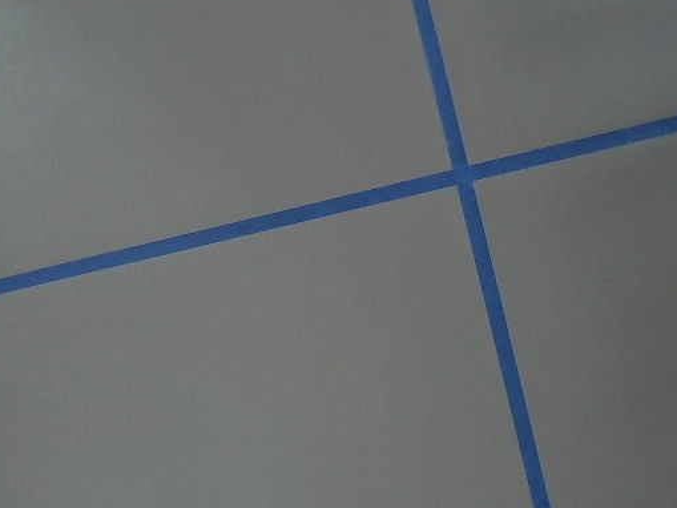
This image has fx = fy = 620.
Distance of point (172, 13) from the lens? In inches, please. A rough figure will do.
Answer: 16
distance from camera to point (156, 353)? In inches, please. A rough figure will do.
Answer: 16
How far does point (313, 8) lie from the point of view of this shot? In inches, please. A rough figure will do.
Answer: 16
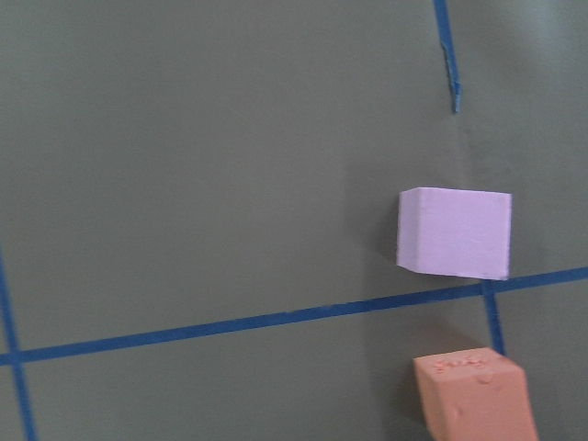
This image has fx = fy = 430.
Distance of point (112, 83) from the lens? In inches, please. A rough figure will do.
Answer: 14
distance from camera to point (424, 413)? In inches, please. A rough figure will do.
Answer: 14
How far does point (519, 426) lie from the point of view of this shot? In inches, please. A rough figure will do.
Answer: 11
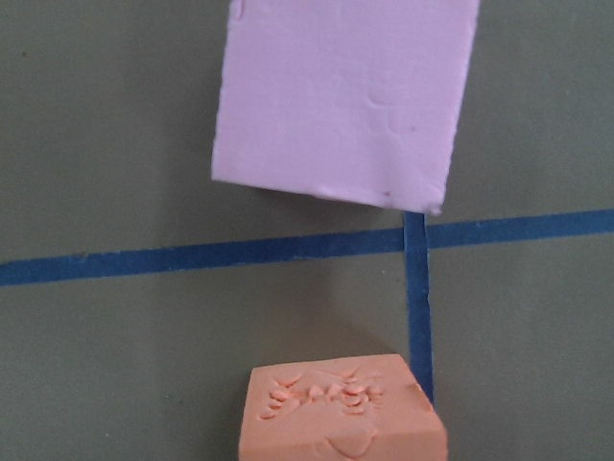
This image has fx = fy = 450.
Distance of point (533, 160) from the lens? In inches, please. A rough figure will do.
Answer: 7
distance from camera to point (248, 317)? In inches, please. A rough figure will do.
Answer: 7
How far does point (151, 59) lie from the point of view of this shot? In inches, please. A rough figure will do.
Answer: 7
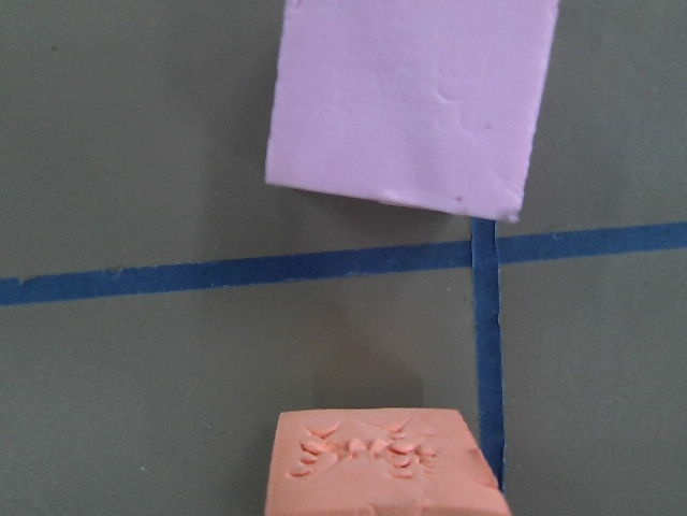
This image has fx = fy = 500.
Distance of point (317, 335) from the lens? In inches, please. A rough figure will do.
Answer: 7
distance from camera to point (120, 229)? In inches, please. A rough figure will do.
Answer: 7
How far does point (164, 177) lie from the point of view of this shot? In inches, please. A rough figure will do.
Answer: 7
